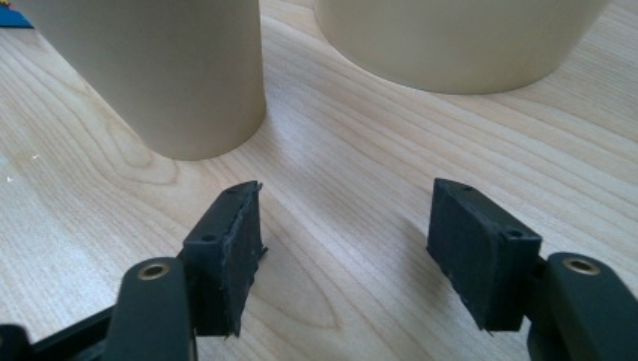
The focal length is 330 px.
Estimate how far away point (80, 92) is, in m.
0.14
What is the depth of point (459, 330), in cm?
9.5
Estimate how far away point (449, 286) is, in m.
0.10
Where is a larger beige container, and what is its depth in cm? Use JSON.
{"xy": [459, 47], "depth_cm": 12.5}
